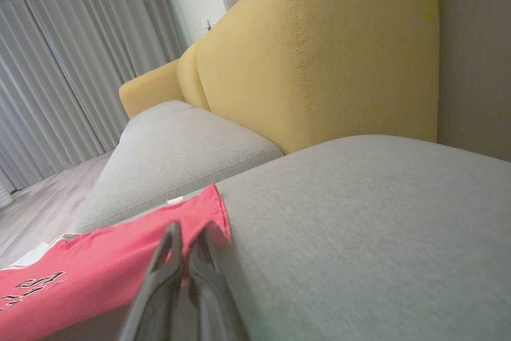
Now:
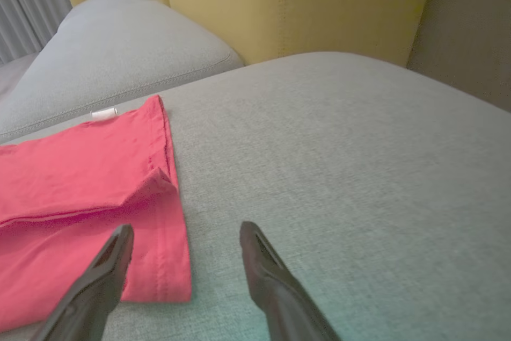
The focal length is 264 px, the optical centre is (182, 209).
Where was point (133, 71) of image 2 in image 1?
[189, 168]
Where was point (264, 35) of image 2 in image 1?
[296, 128]
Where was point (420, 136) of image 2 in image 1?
[446, 202]
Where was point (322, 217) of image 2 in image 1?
[369, 276]
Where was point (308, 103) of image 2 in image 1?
[343, 184]
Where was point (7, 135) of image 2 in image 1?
[91, 226]
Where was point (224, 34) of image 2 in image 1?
[260, 129]
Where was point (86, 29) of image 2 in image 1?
[145, 137]
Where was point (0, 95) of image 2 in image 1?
[71, 191]
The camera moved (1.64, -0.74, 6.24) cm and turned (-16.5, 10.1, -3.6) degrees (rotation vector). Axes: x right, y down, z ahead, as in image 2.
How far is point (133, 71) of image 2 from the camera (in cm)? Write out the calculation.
Same point in image 1: (189, 168)
Lens distortion: small
Corrected for the turn = (189, 168) rotated by (16.5, -10.1, 3.6) degrees = (146, 82)
Disparity in x = 146 - 133 = 13 px
Pixels from centre = 146 - 182 = -36 px
Depth = (focal length · move right - pixels from centre · move ahead) / disparity = (264 · 1.64 - (-36) · 6.24) / 13 = (432.96 - (-224.64)) / 13 = 657.6 / 13 = 50.6 cm
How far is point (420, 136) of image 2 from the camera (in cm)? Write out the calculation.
Same point in image 1: (446, 202)
Lens distortion: too large to triangulate
Estimated depth ≈ 19.0 cm
